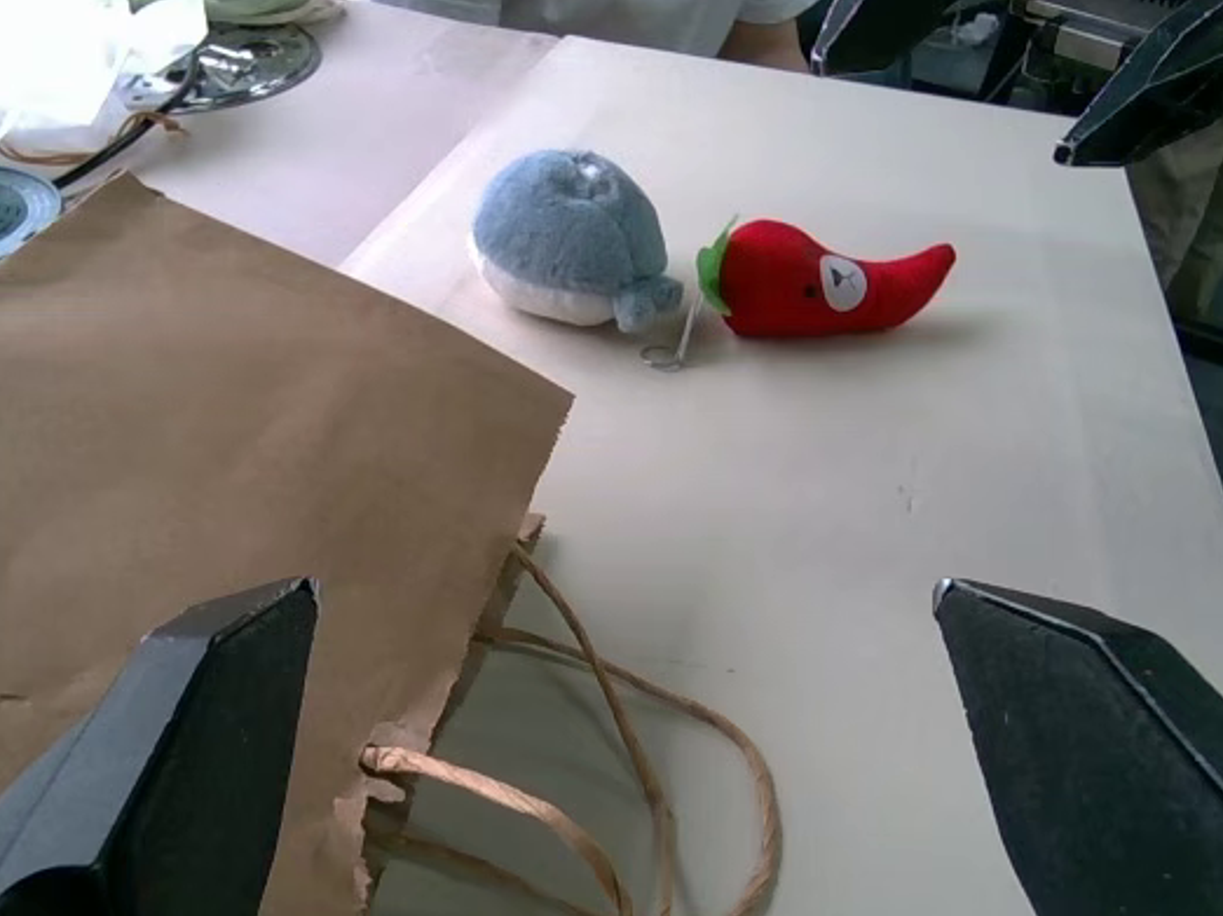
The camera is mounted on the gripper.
Input: Can you estimate how wide the fuzzy grey-blue ball actually is (mm)? No need to be exact. Digits only.
Output: 81
Input: Depth reading at the fuzzy grey-blue ball (mm)? No need to be exact. Digits only.
Output: 363
Input: Between the fuzzy grey-blue ball and the red chili pepper, what's the distance (mm)? No need to be exact. Digits only.
Output: 110
